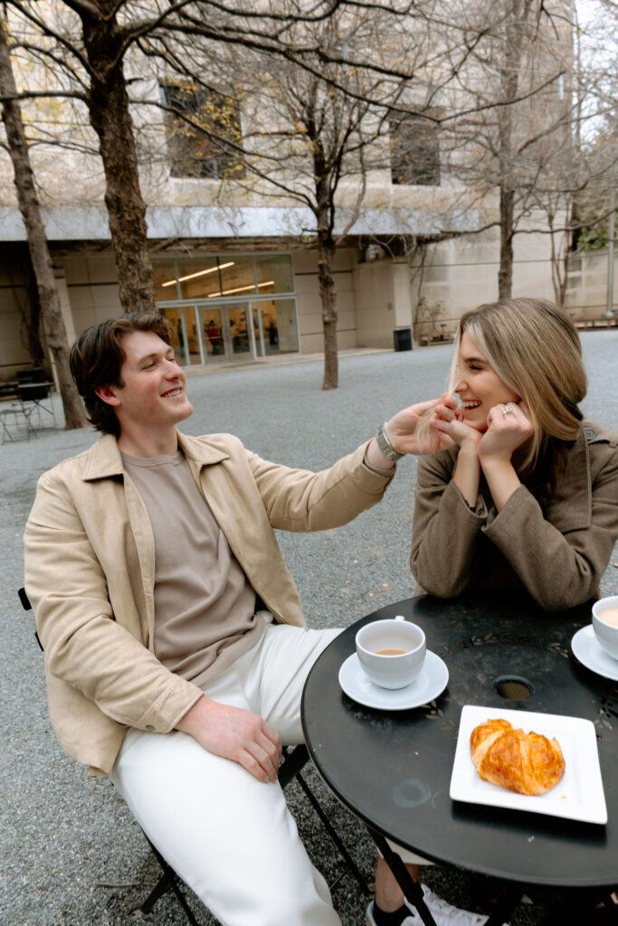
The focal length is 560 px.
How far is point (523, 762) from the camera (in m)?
0.957
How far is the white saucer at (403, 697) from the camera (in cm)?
124.2
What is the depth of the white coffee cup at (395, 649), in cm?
122.4
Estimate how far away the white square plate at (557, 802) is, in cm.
96.3
